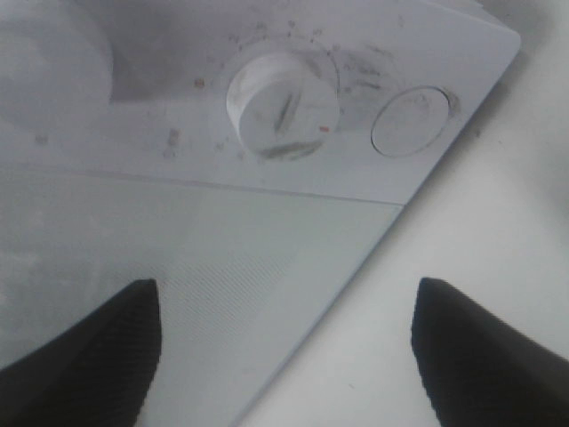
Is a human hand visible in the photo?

No, a human hand is not visible in the photo.

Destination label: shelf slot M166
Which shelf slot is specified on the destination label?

The specified shelf slot is M166.

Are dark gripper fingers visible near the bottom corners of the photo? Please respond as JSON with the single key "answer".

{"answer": "yes"}

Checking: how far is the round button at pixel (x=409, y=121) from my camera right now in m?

0.186 metres

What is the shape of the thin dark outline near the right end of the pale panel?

A circle

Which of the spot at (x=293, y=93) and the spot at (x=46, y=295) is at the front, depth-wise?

The spot at (x=293, y=93)

